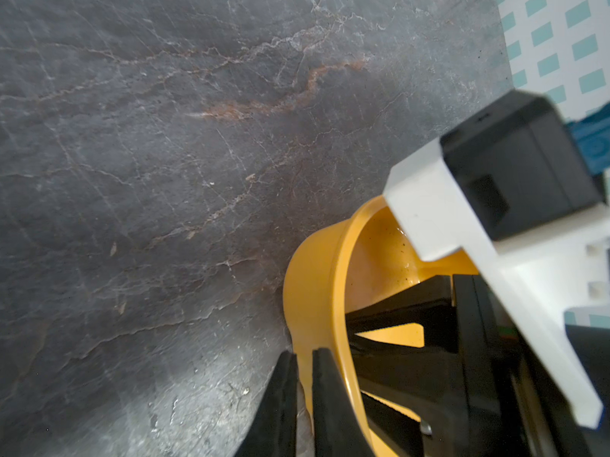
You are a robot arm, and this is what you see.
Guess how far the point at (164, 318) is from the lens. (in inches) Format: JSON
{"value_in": 4.8}
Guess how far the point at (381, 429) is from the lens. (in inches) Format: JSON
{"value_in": 5.3}
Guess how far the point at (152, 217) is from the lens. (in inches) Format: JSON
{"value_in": 4.9}
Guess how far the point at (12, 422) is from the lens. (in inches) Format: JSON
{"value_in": 3.6}
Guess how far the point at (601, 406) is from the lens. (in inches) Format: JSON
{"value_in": 3.4}
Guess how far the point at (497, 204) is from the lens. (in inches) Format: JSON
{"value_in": 2.9}
